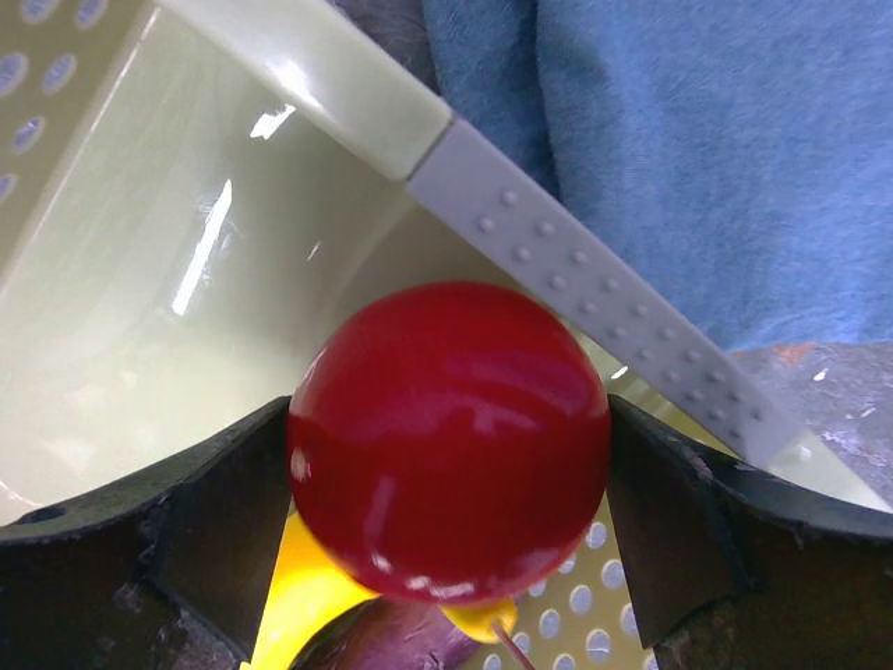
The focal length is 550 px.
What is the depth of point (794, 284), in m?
0.164
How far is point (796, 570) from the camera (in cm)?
6.2
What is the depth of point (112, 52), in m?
0.117
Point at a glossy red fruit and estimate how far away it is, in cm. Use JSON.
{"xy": [451, 419], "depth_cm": 10.2}
